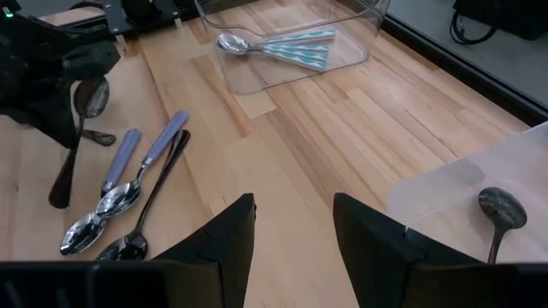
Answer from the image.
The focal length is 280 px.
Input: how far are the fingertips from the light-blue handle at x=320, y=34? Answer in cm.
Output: Roughly 42.7 cm.
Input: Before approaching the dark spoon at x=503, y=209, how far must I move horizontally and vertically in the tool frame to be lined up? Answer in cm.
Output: Right: 20.9 cm, then down: 8.4 cm.
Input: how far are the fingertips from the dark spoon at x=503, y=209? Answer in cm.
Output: Roughly 26.0 cm.
